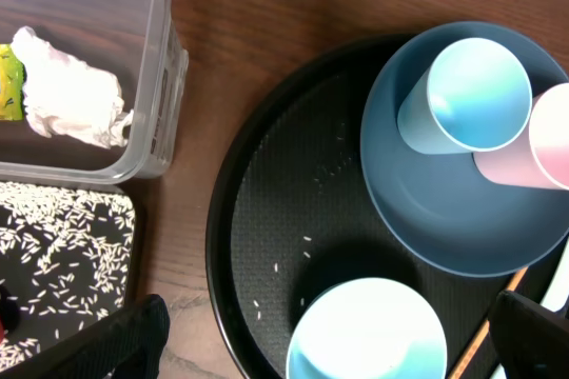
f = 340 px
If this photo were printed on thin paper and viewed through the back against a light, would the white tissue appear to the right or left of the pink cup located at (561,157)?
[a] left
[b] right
[b] right
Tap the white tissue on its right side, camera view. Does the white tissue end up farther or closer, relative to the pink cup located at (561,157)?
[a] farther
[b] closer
[a] farther
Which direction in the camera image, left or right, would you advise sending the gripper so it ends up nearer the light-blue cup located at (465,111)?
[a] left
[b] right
[b] right
